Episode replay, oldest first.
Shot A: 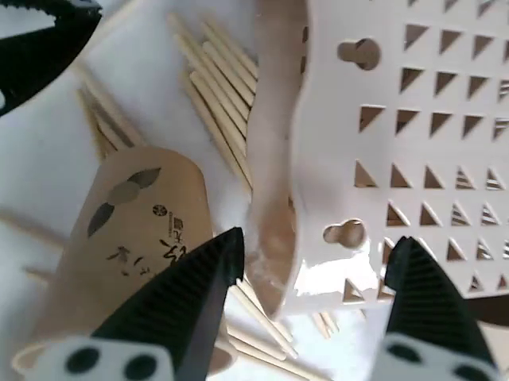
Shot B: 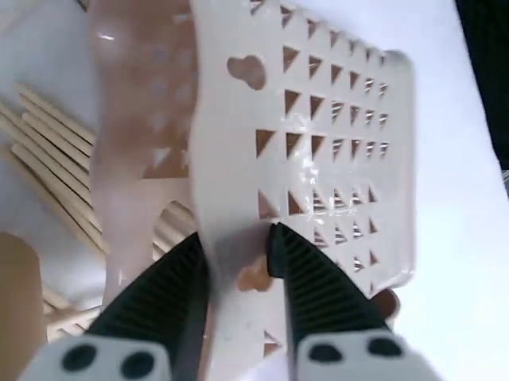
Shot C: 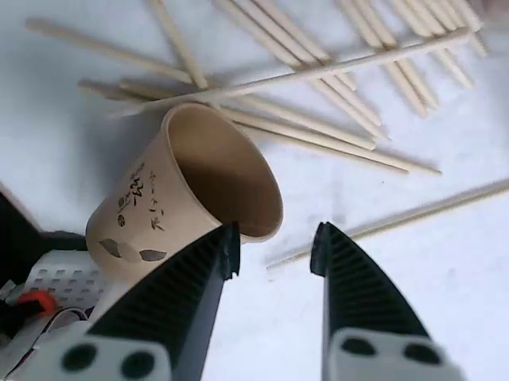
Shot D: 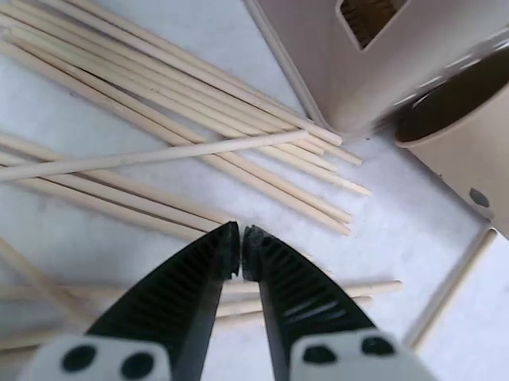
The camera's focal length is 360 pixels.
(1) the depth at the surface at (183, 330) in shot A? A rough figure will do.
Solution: It's roughly 86 millimetres from the lens.
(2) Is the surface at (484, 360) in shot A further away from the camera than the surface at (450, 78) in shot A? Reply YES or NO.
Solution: NO
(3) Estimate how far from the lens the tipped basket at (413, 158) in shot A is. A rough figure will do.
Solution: That's 150 millimetres.
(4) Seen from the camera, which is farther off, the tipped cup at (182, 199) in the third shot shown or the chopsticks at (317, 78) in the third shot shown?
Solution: The chopsticks, by depth.
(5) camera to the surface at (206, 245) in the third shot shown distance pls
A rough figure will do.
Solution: Around 121 millimetres.
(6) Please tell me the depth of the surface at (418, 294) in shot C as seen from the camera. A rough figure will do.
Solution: Estimated at 255 millimetres.
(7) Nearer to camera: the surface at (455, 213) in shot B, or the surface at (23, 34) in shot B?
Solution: Going with the surface at (23, 34) in shot B.
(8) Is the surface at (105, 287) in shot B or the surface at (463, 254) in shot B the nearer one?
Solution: The surface at (105, 287) in shot B is in front.
